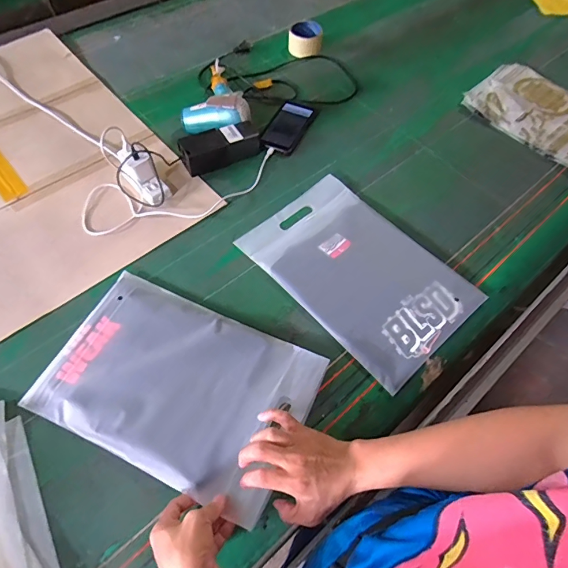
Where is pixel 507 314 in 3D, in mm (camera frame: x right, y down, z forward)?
(375, 51, 694)

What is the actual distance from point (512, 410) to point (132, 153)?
0.691 m

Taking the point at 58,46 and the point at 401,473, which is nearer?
the point at 401,473

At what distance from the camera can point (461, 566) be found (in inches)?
11.42

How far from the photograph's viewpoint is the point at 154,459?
53.4 cm

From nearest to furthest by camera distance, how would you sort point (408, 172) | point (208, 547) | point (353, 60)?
point (208, 547), point (408, 172), point (353, 60)

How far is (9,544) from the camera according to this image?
48.9cm

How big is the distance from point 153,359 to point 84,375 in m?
0.100

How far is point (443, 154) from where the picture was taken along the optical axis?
0.862 m

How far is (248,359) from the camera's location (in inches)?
23.81

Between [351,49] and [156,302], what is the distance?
2.669ft

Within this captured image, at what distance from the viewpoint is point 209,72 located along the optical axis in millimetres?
977

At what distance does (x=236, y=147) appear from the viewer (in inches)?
32.24

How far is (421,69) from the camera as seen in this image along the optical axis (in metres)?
1.080

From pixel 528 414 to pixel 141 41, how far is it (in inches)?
44.50

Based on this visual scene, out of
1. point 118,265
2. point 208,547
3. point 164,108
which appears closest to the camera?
point 208,547

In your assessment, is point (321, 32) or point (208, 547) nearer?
point (208, 547)

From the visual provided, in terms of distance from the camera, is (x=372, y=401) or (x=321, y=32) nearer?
(x=372, y=401)

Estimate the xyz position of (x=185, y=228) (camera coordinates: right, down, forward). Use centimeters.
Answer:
(-17.9, -10.1, 75.2)

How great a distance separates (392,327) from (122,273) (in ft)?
1.466

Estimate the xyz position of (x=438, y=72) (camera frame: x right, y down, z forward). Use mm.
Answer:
(409, -560, 1096)

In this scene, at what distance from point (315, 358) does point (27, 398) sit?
0.412m

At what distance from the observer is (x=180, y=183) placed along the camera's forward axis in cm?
80.8
